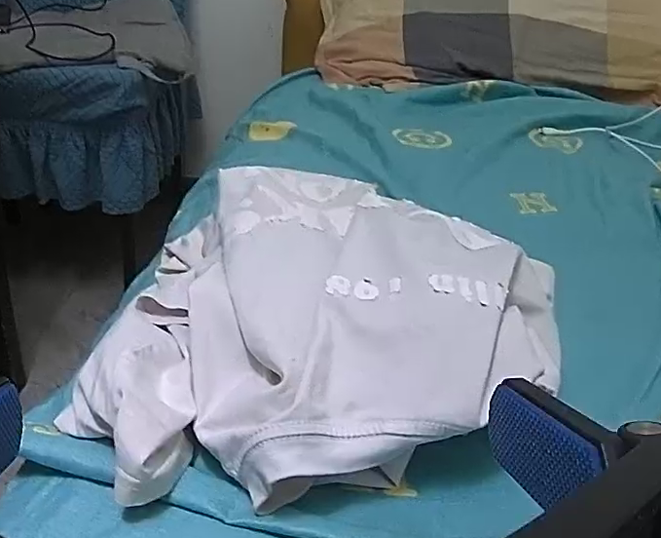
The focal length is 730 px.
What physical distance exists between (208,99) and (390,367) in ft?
3.862

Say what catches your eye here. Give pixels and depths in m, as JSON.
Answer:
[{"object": "crumpled white printed cotton T-shirt", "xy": [329, 312], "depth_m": 0.399}]

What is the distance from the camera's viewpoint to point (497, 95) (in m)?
0.994

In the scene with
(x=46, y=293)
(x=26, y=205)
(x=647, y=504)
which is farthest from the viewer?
(x=26, y=205)

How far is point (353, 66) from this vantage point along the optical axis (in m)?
1.063

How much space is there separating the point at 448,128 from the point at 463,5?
28.7cm

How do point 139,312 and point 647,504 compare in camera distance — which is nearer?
point 647,504

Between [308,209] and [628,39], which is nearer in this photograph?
[308,209]

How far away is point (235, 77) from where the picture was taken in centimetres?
142.0

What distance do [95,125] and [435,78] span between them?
518 mm

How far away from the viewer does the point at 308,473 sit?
0.351 m

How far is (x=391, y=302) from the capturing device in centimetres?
40.0

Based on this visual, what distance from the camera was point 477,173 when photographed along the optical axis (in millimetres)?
781

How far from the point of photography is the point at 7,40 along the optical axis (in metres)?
1.099

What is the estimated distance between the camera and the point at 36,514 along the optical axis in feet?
1.167

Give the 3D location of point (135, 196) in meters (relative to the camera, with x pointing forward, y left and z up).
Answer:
(1.126, 0.309, 0.114)

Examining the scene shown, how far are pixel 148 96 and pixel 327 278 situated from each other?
75.9cm

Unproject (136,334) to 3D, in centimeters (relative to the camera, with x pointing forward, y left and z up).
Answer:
(43.0, 11.7, -4.1)
